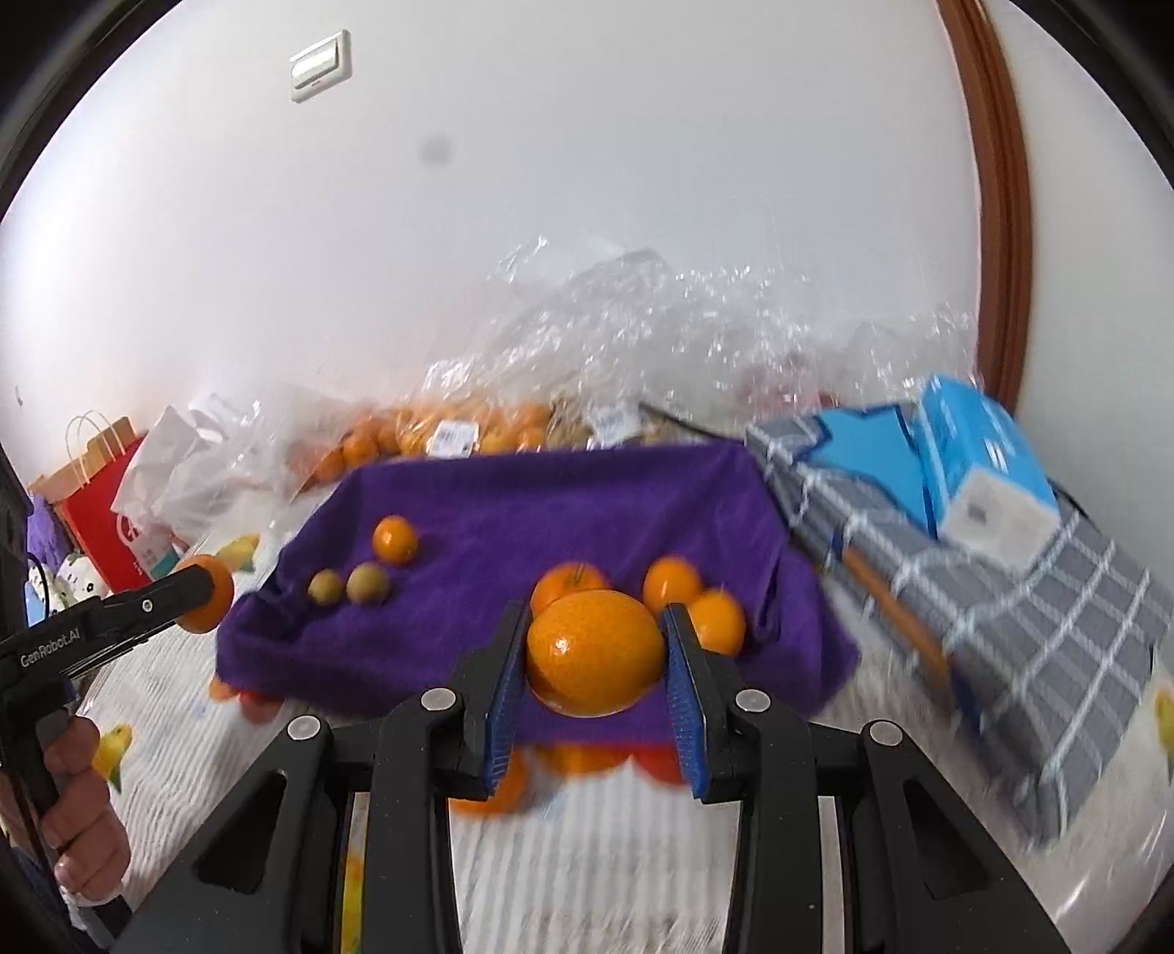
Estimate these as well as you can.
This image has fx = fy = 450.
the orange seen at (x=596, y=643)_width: 1.3 in
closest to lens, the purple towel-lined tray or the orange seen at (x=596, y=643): the orange
